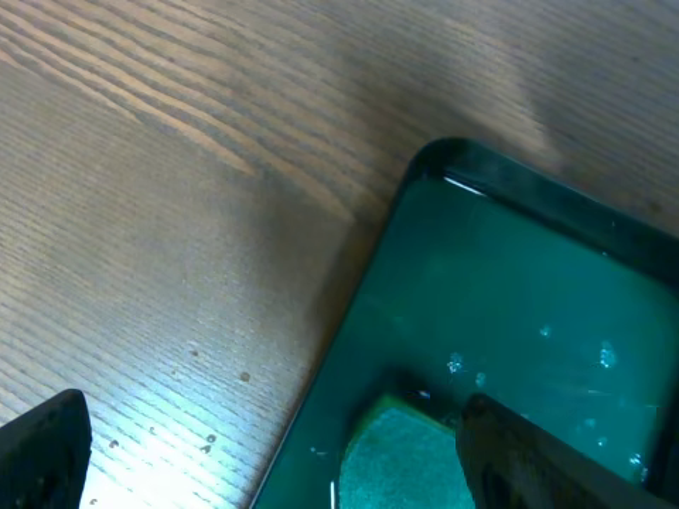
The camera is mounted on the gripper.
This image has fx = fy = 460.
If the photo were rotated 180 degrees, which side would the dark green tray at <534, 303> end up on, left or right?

Left.

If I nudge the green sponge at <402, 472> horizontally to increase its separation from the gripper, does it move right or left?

Right.

